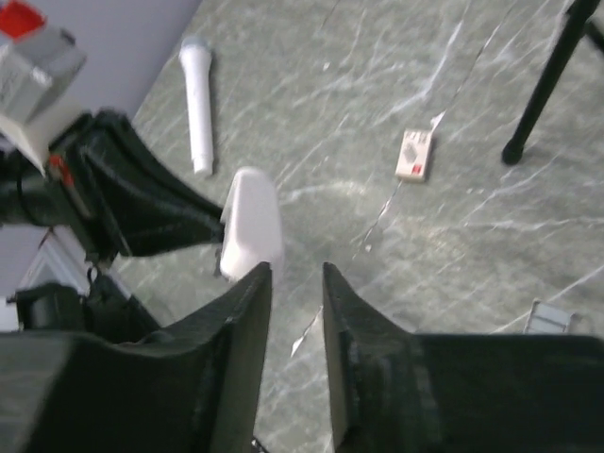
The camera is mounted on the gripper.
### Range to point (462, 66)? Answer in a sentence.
The range from the camera to point (462, 66) is 415 millimeters.

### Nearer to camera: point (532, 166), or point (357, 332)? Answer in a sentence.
Between point (532, 166) and point (357, 332), the lens is nearest to point (357, 332).

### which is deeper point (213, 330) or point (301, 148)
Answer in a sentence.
When point (213, 330) and point (301, 148) are compared by camera distance, the farther is point (301, 148).

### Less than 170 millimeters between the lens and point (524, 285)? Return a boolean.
false

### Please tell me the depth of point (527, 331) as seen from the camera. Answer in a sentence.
Point (527, 331) sits 331 millimeters from the camera.

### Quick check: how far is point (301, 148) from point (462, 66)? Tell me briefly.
Straight-line distance, point (301, 148) to point (462, 66): 212 millimeters.

